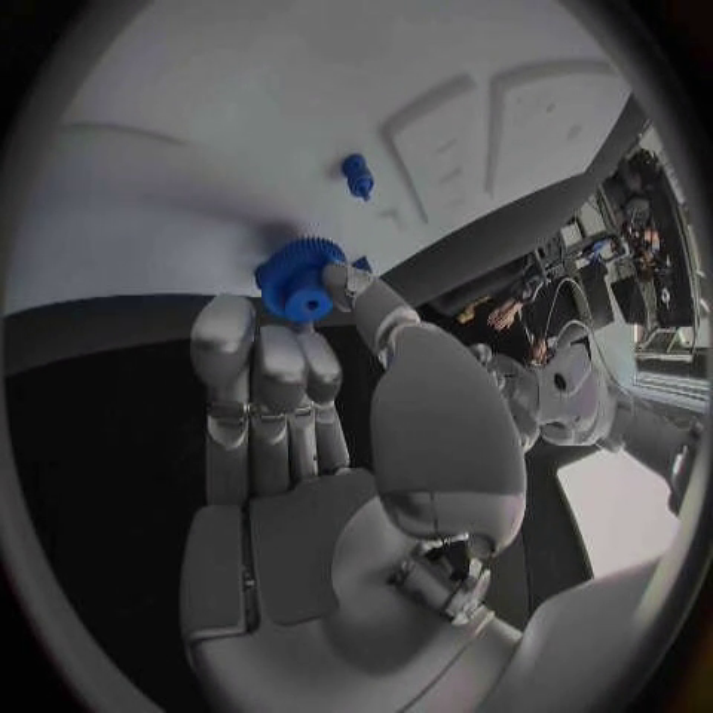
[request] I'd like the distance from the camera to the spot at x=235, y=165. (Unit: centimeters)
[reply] 6.5 centimeters.
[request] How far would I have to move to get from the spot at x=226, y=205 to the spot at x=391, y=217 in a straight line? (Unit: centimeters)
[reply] 12.4 centimeters.
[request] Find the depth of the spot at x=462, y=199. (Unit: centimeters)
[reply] 14.2 centimeters.
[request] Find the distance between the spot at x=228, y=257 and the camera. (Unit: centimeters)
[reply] 11.8 centimeters.
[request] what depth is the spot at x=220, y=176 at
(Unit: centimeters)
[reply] 6.5 centimeters.
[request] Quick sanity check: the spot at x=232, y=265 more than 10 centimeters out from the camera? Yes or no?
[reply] Yes.
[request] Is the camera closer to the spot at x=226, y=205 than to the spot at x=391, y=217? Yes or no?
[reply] Yes.
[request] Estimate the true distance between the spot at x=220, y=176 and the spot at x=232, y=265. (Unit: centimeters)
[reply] 6.9 centimeters.
